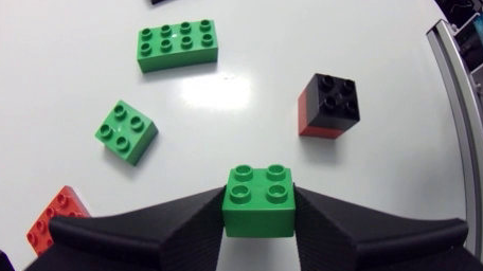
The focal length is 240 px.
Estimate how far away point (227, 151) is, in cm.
16.6
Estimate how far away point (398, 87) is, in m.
0.22
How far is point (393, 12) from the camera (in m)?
0.27
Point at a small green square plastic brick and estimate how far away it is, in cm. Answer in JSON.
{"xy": [260, 205], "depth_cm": 10.2}
